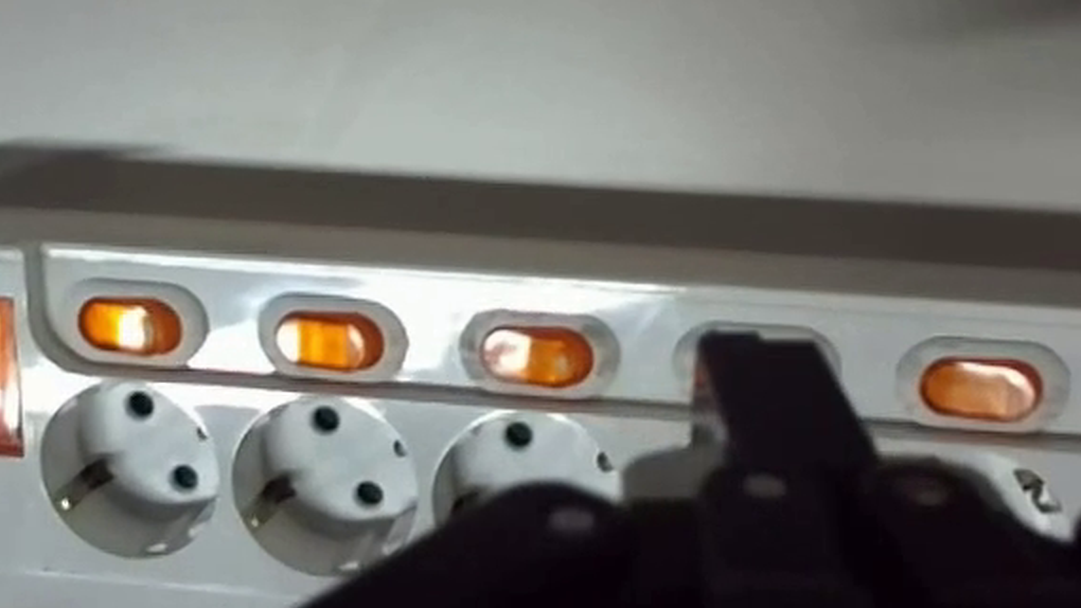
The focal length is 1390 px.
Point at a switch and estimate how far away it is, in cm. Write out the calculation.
Position in the image: (981, 387)
Edges: (919, 391), (1042, 391)
Apparent span = 1042 − 919 = 123 px
Physical span ≈ 2.2 cm
Depth = focal length × physical span ÷ apparent span = 1390 × 2.2 ÷ 123 = 24.9 cm
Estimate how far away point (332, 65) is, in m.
0.296
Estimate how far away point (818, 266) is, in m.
0.270
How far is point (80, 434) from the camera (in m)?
0.298
